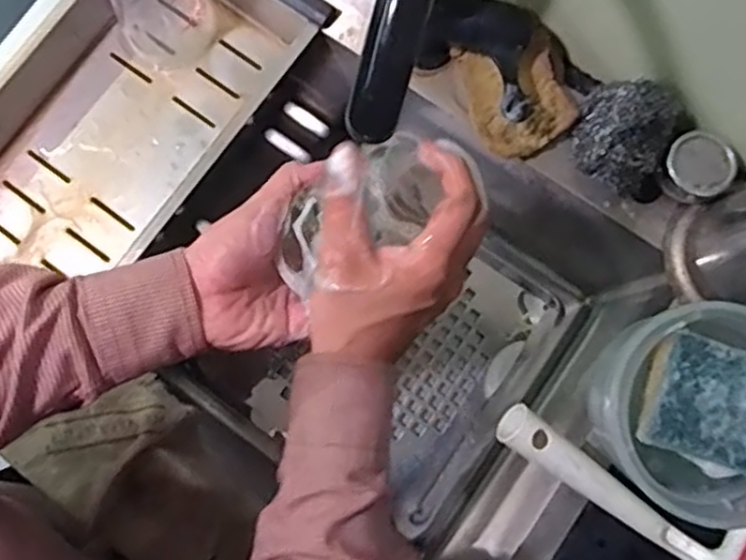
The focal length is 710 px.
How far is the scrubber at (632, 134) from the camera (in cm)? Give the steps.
Edges: (668, 85), (615, 194)
Actual size ~ 9.1 cm
Apparent size = sqrt((668 - 615)**2 + (194 - 85)**2) = 121 px
Distance = focal length * actual size / apparent size = 710 * 9.1 / 121 = 53.4 cm
